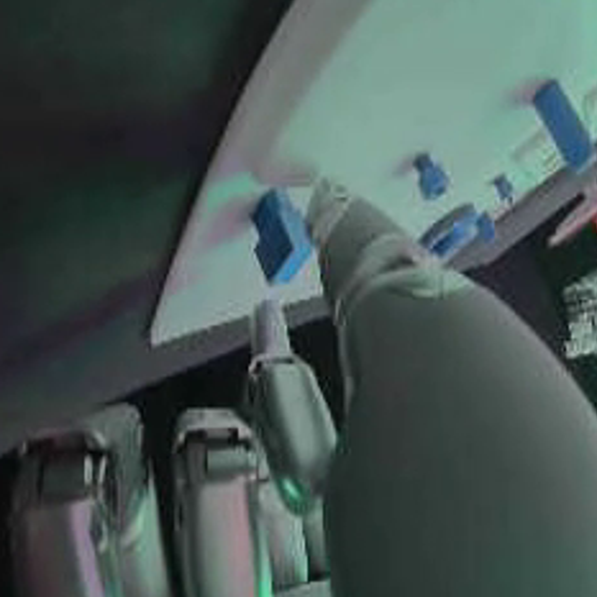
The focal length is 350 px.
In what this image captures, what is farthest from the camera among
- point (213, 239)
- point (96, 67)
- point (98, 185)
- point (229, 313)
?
point (229, 313)

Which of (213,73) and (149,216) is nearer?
(213,73)

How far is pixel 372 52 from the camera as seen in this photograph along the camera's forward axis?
82 millimetres

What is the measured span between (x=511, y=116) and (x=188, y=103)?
14.4cm

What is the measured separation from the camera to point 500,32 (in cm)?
8.7

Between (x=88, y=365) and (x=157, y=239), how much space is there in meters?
0.085

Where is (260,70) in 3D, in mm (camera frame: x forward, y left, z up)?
(91, 12, 51)

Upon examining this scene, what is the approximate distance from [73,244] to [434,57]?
0.123m

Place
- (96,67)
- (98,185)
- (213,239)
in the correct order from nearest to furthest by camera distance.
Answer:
(96,67)
(98,185)
(213,239)

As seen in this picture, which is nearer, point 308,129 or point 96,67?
point 96,67

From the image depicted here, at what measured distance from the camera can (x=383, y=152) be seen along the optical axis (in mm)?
125

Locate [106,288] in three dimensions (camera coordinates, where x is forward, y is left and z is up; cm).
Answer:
(13.5, 8.1, 0.6)

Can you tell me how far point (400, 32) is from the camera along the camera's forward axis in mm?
78

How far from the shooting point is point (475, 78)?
0.344 feet

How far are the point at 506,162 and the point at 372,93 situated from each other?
0.193m

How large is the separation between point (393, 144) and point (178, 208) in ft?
0.265

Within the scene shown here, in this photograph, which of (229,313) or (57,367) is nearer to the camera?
(57,367)

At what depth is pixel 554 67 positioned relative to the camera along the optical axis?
116mm

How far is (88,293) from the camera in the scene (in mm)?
130

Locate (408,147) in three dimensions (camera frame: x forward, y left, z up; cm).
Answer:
(12.8, -4.1, 4.9)

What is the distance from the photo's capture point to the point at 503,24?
0.278ft

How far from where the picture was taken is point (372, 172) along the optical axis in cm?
13.4

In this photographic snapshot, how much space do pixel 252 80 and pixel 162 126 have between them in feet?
0.089
